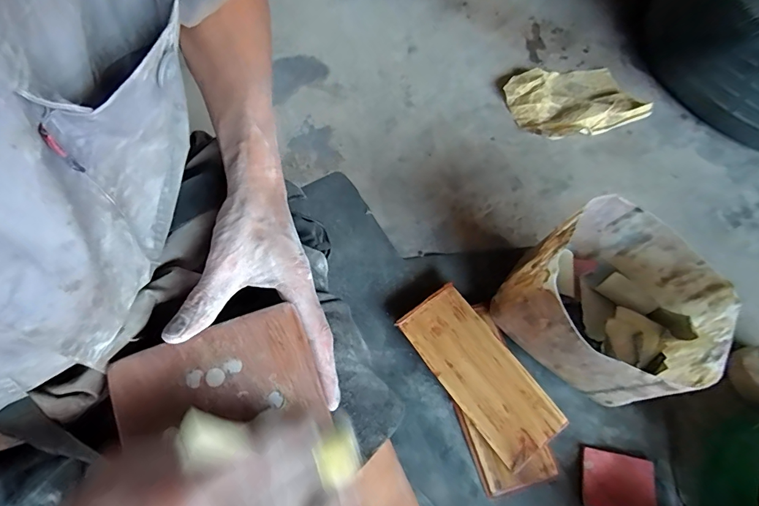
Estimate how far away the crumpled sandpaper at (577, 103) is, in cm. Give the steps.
Edge pixels: (505, 103), (652, 103)
Actual span ≈ 30.1 cm
Span in pixels = 652 - 505 = 147 px
Focal length ≈ 410 px
Distance = focal length * actual span / span in pixels = 410 * 30.1 / 147 = 84.0 cm
